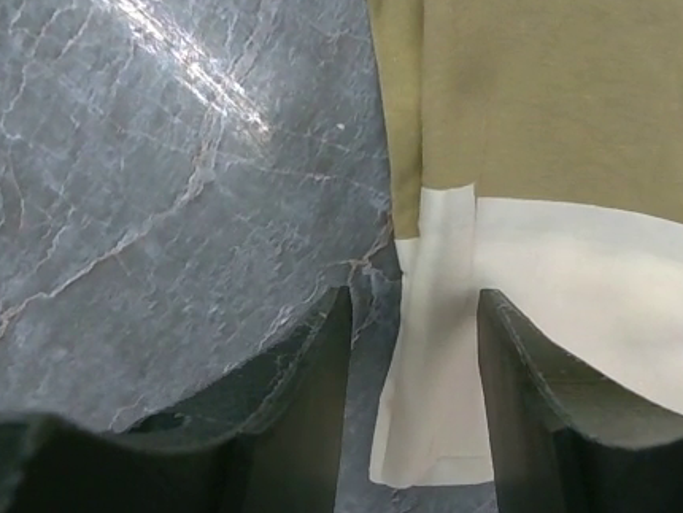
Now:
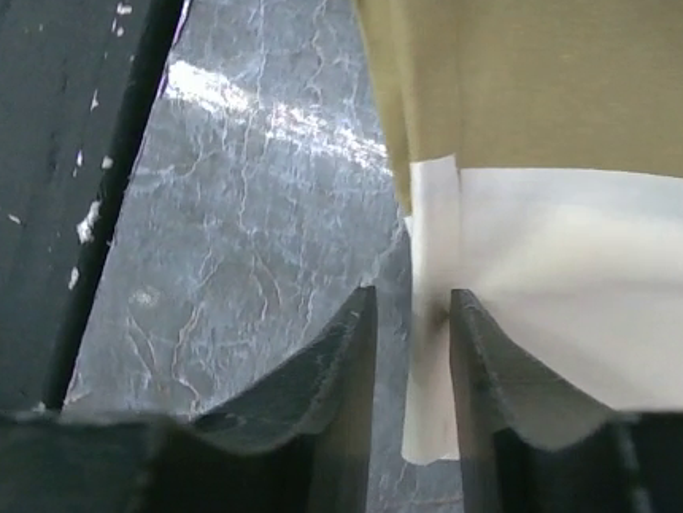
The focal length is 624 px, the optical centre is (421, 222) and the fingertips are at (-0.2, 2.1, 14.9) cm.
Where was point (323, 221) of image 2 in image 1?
[103, 157]
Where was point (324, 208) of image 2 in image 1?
[110, 144]
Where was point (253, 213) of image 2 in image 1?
[21, 118]
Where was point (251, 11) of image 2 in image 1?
out of view
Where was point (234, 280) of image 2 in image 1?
out of view
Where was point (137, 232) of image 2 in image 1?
out of view
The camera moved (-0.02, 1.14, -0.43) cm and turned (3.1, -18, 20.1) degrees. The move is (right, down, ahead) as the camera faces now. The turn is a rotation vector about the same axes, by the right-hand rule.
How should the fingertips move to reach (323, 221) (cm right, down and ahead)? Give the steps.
Match in image 1: (103, 157)
Lens distortion: small
Without the rotation = (103, 157) rotated by (-3.1, 18, -20.1) degrees = (322, 265)
Parallax in y = 265 - 221 = 44 px
Pixels from centre = 265 - 222 = 43 px
Depth = (focal length · move down - pixels from centre · move ahead) / parallax = (624 · 1.14 - 43 · (-0.43)) / 44 = (711.36 - (-18.49)) / 44 = 729.85 / 44 = 16.6 cm
Right of the camera = (x - centre x) · depth / focal length = (323 - 421) · 16.6 / 624 = -2.6 cm
Down from the camera = (y - centre y) · depth / focal length = (221 - 222) · 16.6 / 624 = 0.0 cm
Offset = (right, down, depth) - fingertips = (-2.6, 0.0, 16.6) - (-0.2, 2.1, 14.9) = (-2.4, -2.1, 1.7) cm
Between the fingers? no
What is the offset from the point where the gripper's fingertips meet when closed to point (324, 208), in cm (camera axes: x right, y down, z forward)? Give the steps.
Match in image 1: (110, 144)
Lens distortion: small
Without the rotation = (110, 144) rotated by (-3.1, 18, -20.1) degrees = (323, 252)
Parallax in y = 252 - 208 = 44 px
Pixels from centre = 252 - 222 = 30 px
Depth = (focal length · move down - pixels from centre · move ahead) / parallax = (624 · 1.14 - 30 · (-0.43)) / 44 = (711.36 - (-12.9)) / 44 = 724.26 / 44 = 16.5 cm
Right of the camera = (x - centre x) · depth / focal length = (324 - 421) · 16.5 / 624 = -2.6 cm
Down from the camera = (y - centre y) · depth / focal length = (208 - 222) · 16.5 / 624 = -0.4 cm
Offset = (right, down, depth) - fingertips = (-2.6, -0.4, 16.5) - (-0.2, 2.1, 14.9) = (-2.4, -2.5, 1.6) cm
Between the fingers? no
